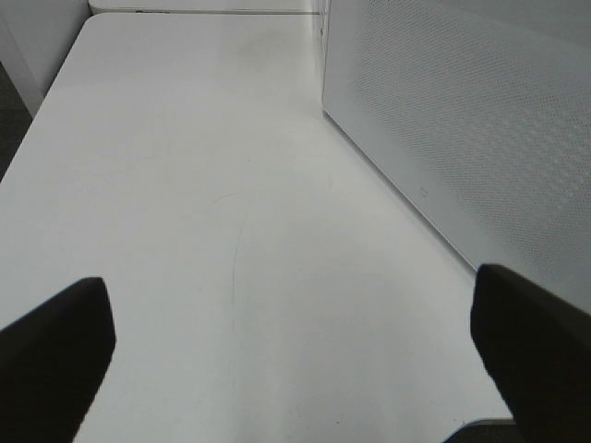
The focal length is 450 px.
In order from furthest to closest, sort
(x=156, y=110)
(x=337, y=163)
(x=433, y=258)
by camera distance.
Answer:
(x=156, y=110) → (x=337, y=163) → (x=433, y=258)

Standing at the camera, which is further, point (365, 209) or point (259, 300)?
point (365, 209)

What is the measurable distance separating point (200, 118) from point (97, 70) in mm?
184

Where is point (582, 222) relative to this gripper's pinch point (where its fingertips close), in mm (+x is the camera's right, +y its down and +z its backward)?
(183, -18, -171)

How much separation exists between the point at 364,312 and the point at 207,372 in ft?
0.45

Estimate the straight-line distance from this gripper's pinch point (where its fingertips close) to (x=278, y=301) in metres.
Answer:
0.28

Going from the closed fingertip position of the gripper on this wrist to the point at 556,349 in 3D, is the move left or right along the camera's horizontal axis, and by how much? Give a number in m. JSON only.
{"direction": "right", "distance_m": 0.051}

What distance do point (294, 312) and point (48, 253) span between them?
0.777 feet

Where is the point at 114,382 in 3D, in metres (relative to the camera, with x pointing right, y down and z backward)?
(-0.137, 0.138, -0.351)

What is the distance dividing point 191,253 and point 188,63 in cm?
32.1

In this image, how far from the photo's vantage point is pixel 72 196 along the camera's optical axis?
0.48 meters

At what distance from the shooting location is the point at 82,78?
0.61 m

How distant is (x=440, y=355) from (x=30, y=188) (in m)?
0.43

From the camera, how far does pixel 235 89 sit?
59.5 cm

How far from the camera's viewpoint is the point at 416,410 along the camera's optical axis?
33.8 centimetres

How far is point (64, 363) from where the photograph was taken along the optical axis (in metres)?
0.10

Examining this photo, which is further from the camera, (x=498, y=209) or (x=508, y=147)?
(x=498, y=209)

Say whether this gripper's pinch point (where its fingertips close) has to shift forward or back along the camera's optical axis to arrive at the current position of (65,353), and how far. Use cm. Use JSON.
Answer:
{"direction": "back", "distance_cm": 2.2}

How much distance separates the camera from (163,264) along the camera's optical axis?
1.379 feet

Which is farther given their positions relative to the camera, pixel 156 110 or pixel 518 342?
pixel 156 110

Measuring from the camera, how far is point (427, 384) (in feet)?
1.15

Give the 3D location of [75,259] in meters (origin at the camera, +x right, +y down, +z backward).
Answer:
(-0.202, 0.054, -0.424)

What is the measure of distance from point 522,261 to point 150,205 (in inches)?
13.53

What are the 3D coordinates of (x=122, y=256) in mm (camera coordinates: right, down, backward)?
(-160, 51, -427)

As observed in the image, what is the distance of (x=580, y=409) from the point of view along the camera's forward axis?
8.2 cm

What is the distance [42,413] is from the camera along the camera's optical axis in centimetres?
9.0

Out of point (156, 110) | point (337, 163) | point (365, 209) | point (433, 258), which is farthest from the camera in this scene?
point (156, 110)
